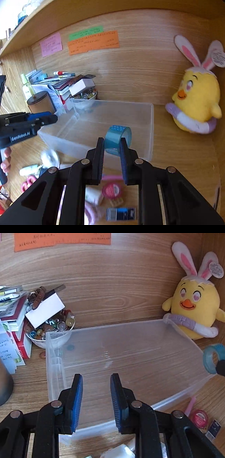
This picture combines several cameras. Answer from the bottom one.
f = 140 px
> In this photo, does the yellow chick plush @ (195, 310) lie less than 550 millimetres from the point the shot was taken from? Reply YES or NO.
YES
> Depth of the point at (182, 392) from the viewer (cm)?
15.2 centimetres
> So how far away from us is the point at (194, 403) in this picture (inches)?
8.6 inches
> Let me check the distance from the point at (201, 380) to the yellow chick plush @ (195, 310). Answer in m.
0.203 metres
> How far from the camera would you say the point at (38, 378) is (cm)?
22.4 centimetres
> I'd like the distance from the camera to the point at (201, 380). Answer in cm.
16.9 centimetres
